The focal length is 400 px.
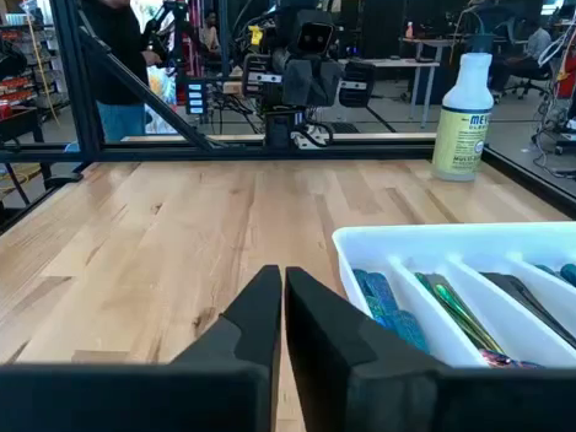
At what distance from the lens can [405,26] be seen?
538.3cm

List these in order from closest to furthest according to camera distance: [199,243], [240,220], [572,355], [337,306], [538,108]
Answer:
[337,306] → [572,355] → [199,243] → [240,220] → [538,108]

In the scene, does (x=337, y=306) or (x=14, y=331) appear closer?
(x=337, y=306)

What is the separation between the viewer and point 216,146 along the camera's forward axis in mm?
755

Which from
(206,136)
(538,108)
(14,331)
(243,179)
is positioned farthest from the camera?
(538,108)

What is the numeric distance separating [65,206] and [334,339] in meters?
0.58

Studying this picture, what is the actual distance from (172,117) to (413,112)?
5.27 metres

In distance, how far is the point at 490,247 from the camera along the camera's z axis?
41.7 cm

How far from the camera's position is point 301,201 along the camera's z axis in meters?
0.58

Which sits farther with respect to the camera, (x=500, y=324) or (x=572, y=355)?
(x=500, y=324)

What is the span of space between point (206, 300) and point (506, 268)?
0.29m

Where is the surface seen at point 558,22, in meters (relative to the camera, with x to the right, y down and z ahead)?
(2.635, -1.901, 4.184)

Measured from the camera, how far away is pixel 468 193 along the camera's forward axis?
0.62 m

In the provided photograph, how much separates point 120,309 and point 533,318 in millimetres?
332

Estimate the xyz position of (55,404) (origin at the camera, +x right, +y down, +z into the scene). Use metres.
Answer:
(-0.020, 0.017, 0.033)

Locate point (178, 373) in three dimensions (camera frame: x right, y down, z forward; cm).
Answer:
(-1.0, 1.4, 3.5)

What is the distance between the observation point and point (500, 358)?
29.9 centimetres

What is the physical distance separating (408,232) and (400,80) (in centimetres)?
596.9

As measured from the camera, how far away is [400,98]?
603.0 centimetres

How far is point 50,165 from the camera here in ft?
2.51

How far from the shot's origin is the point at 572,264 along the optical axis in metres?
0.41

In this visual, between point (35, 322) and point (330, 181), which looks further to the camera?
point (330, 181)

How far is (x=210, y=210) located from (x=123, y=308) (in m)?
0.22
